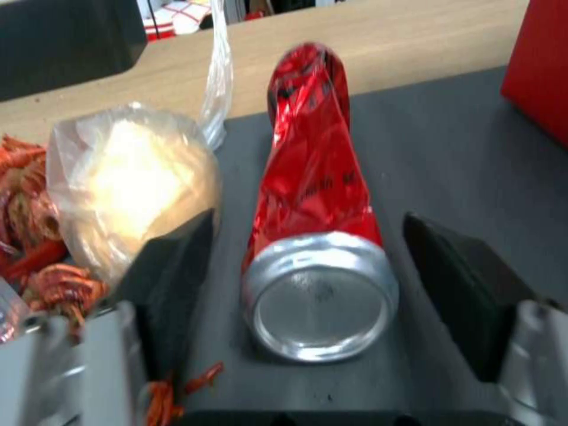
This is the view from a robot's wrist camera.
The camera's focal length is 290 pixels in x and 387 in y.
The depth of the crushed red can @ <317, 178> is 4.2 inches.
The depth of the spot at <289, 250> is 3.4 inches.
The depth of the spot at <317, 86> is 5.5 inches.
